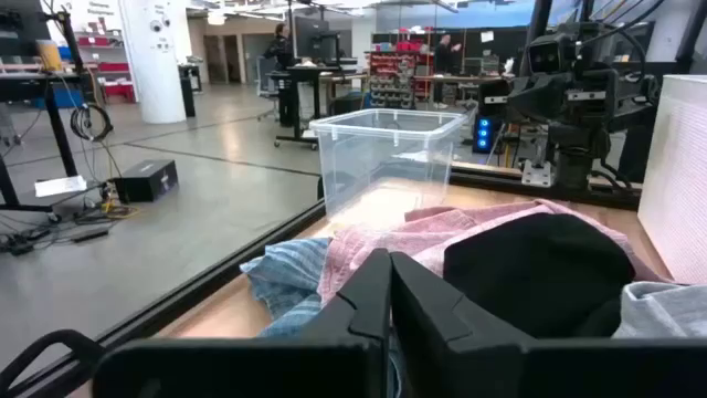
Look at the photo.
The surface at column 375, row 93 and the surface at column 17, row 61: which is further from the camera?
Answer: The surface at column 375, row 93.
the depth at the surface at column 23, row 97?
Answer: About 2.31 meters.
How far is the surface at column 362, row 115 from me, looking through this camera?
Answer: About 0.64 meters.
